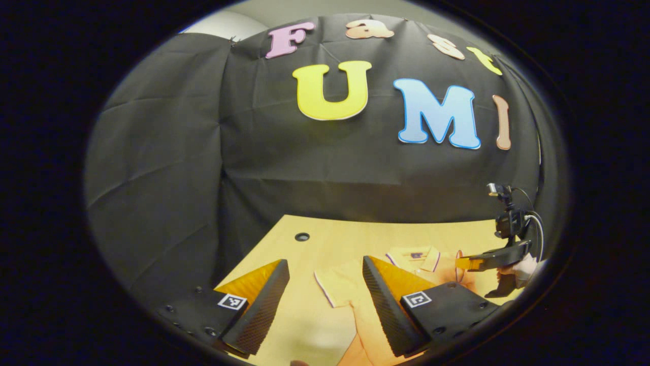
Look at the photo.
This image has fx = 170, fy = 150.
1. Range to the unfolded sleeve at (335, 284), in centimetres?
Around 35.6 centimetres.
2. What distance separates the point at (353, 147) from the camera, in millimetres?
It's about 652 millimetres away.
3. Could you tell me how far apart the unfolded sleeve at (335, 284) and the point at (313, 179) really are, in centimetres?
The distance is about 49.8 centimetres.
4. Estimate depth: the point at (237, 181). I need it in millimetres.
It's roughly 843 millimetres from the lens.
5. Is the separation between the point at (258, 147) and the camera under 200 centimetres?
Yes.
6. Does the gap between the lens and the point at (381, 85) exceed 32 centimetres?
Yes.
